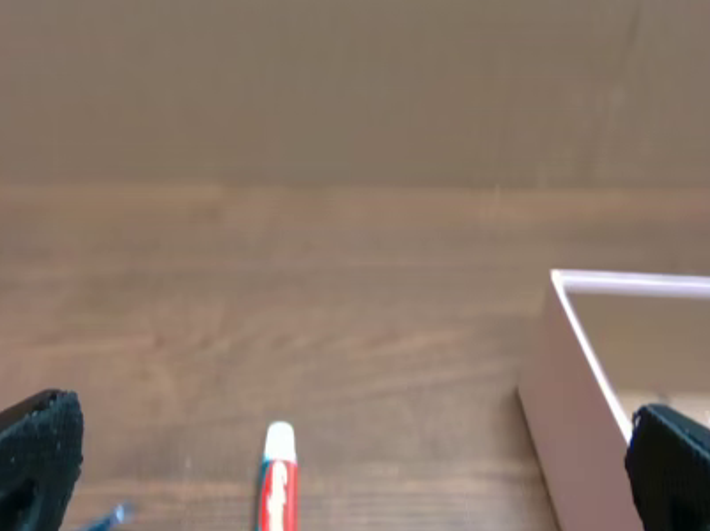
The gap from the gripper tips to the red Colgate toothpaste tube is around 0.250 m.
